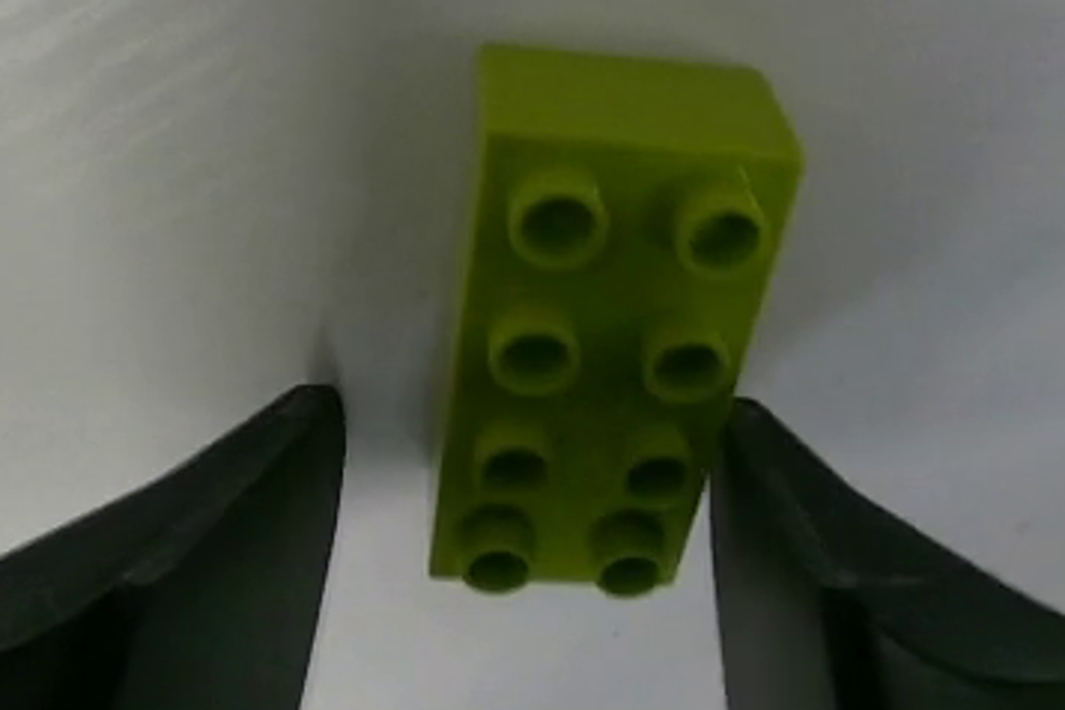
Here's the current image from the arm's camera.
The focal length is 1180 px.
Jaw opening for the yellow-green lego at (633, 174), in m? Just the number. 0.031
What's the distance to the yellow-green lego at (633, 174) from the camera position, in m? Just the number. 0.113
